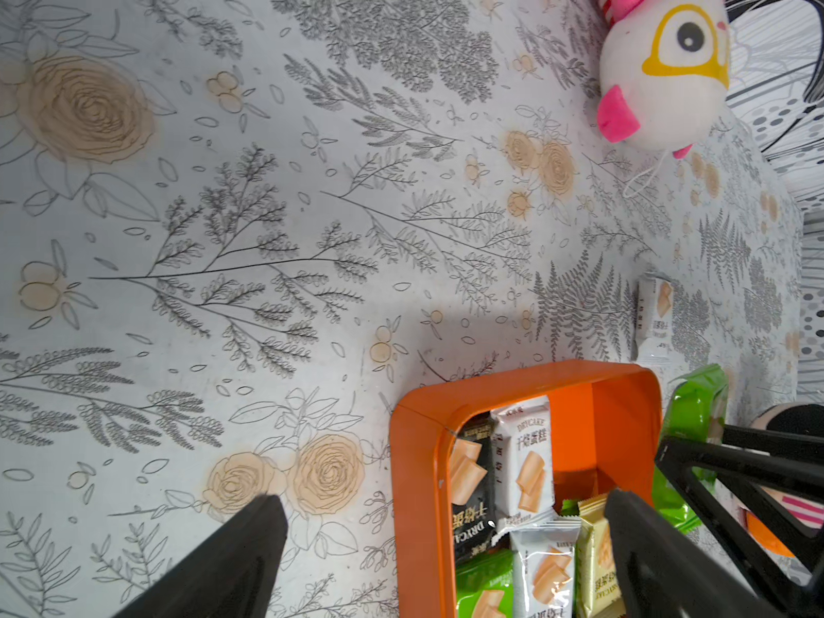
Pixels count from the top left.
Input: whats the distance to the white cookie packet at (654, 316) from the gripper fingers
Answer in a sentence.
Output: The gap from the gripper tips to the white cookie packet at (654, 316) is around 308 millimetres.
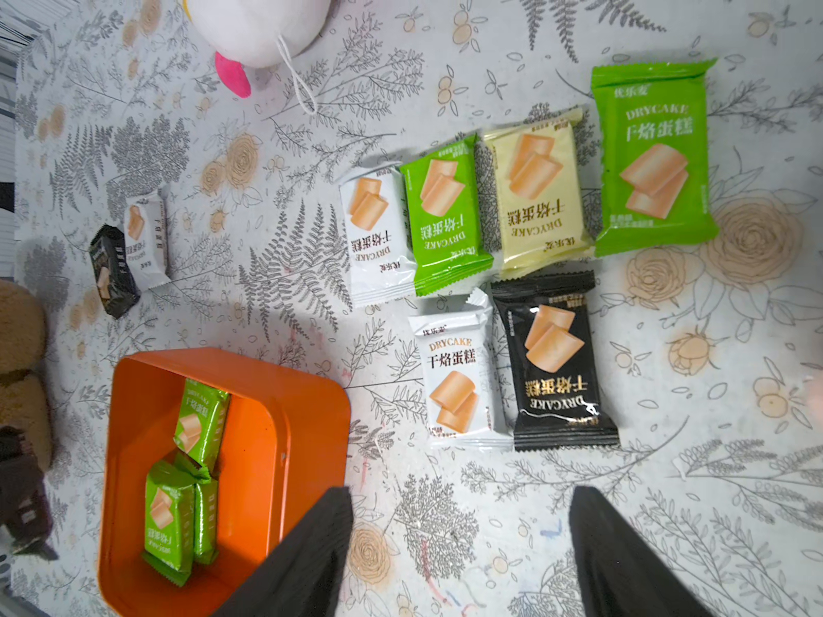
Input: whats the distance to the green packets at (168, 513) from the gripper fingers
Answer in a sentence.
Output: The gap from the gripper tips to the green packets at (168, 513) is around 316 millimetres.
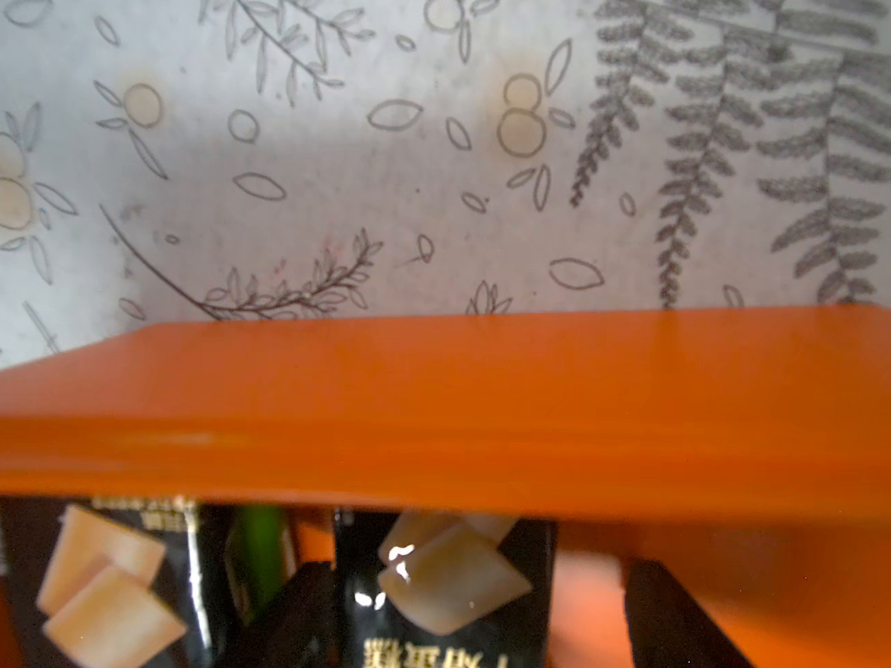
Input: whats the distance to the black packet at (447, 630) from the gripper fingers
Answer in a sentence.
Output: The gap from the gripper tips to the black packet at (447, 630) is around 11 millimetres.
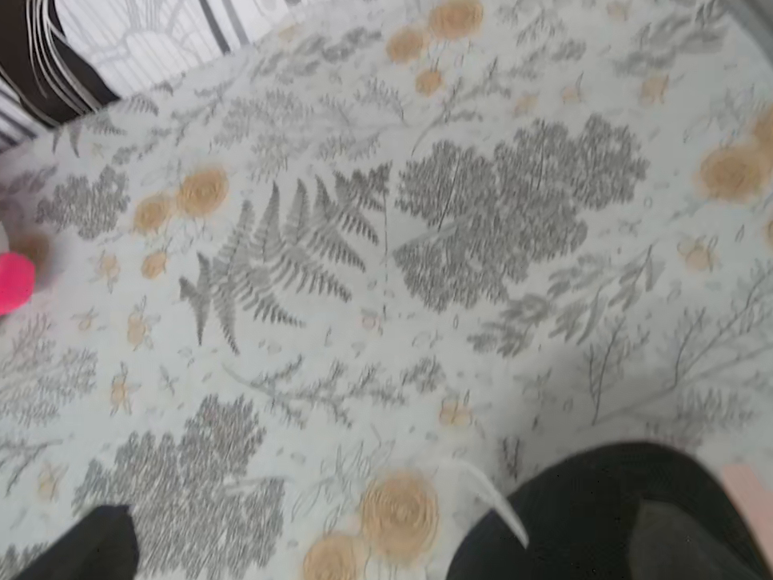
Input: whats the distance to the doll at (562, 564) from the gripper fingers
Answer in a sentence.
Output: The gap from the gripper tips to the doll at (562, 564) is around 97 millimetres.
